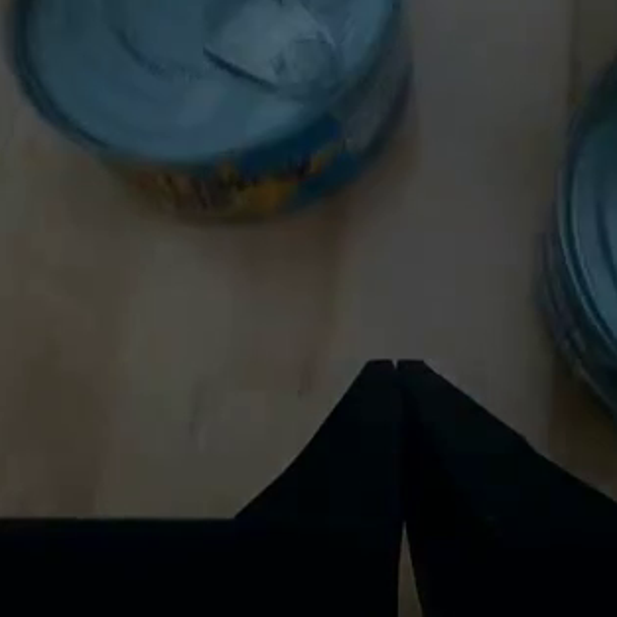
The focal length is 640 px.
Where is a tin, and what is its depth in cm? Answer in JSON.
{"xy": [207, 28], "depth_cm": 12.9}
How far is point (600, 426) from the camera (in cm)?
12.4
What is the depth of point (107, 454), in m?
0.138
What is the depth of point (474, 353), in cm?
13.3
